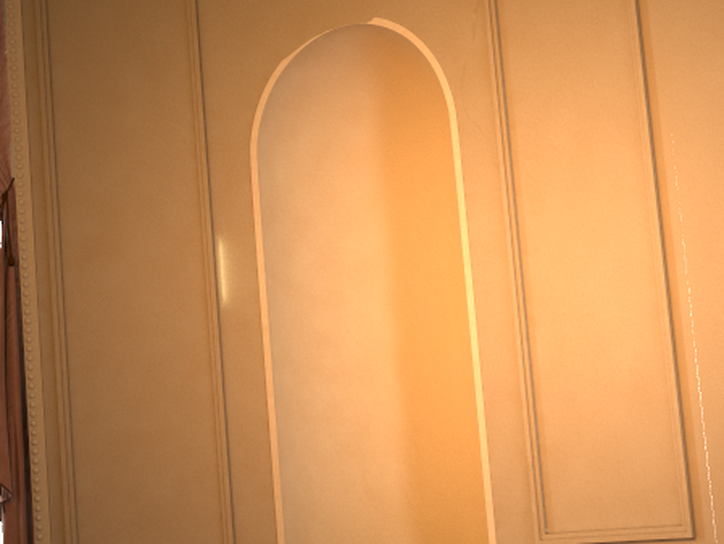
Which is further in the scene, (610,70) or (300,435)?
(300,435)

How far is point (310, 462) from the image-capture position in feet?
19.9

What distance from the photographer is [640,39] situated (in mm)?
5059

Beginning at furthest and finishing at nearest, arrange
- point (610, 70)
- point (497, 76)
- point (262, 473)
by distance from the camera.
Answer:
1. point (262, 473)
2. point (497, 76)
3. point (610, 70)

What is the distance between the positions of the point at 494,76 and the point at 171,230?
156 centimetres

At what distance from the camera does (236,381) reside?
19.8 ft

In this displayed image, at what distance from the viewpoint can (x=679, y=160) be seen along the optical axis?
491cm

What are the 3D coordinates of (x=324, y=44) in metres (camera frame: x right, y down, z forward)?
(-0.15, -0.96, 6.11)

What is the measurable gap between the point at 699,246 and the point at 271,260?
1.98 m

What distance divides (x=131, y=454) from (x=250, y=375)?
0.60 meters

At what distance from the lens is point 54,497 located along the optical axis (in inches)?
241

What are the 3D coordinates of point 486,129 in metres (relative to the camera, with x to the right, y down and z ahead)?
(0.48, -0.55, 5.58)

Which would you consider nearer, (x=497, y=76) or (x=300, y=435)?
(x=497, y=76)

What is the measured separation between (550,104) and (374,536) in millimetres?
2023

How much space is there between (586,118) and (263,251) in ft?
5.04

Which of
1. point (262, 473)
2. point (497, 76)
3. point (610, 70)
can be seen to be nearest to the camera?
point (610, 70)

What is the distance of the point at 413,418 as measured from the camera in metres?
6.17

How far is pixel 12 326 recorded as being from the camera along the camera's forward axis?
20.3ft

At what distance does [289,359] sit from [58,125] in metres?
1.41

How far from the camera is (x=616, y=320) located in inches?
201

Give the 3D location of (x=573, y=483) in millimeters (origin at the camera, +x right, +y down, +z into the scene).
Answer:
(776, 780, 5217)

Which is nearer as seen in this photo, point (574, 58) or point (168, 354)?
point (574, 58)

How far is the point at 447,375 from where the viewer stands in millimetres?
6106
